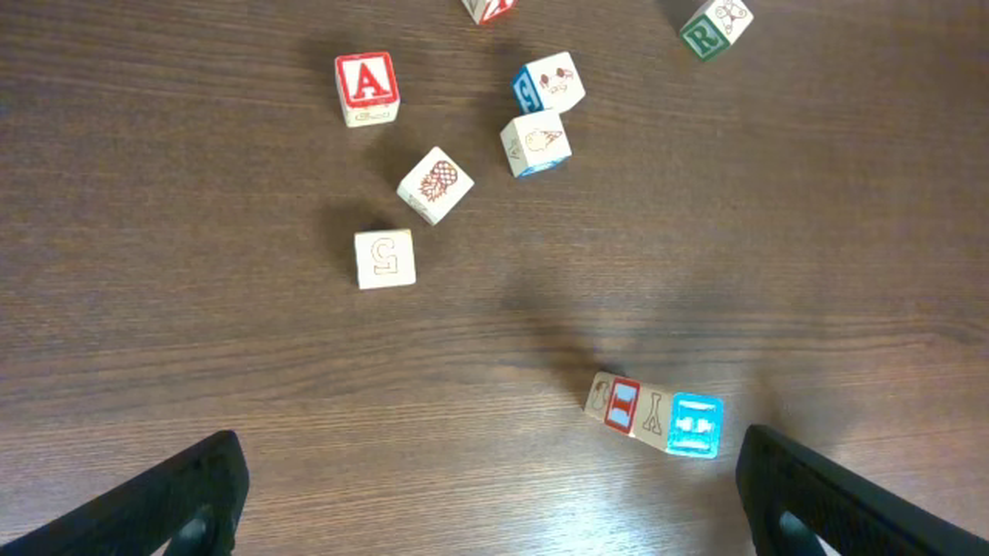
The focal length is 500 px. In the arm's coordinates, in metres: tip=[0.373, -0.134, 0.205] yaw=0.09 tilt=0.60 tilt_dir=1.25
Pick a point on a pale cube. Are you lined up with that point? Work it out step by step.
Pale cube: at (533, 136)
Where the gripper would land if lowered vertically: (398, 363)
Gap right in the image ≈ 0.075 m
Gap up in the image ≈ 0.138 m
Image right, in the arm's axes = (cos(yaw), sin(yaw)) = (cos(0.09), sin(0.09)) = (0.996, 0.090)
Image up, in the arm's axes = (-sin(yaw), cos(yaw)) = (-0.090, 0.996)
Move = gap right * image right + gap up * image up = 0.075 * (0.996, 0.090) + 0.138 * (-0.090, 0.996) = (0.062, 0.144) m
Target = tip + move = (0.373, -0.134) + (0.062, 0.144) = (0.435, 0.010) m
Distance to move = sqrt(0.062^2 + 0.144^2) = 0.157 m
Lined up (within 0.02 m)? 0.157 >= 0.02, so no
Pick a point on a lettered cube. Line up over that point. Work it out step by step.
Lettered cube: at (438, 184)
Where the gripper would land if lowered vertically: (398, 363)
Gap right in the image ≈ 0.017 m
Gap up in the image ≈ 0.103 m
Image right, in the arm's axes = (cos(yaw), sin(yaw)) = (cos(0.09), sin(0.09)) = (0.996, 0.090)
Image up, in the arm's axes = (-sin(yaw), cos(yaw)) = (-0.090, 0.996)
Move = gap right * image right + gap up * image up = 0.017 * (0.996, 0.090) + 0.103 * (-0.090, 0.996) = (0.008, 0.104) m
Target = tip + move = (0.373, -0.134) + (0.008, 0.104) = (0.381, -0.030) m
Distance to move = sqrt(0.008^2 + 0.104^2) = 0.104 m
Lined up before the move (within 0.02 m)? 0.104 >= 0.02, so no
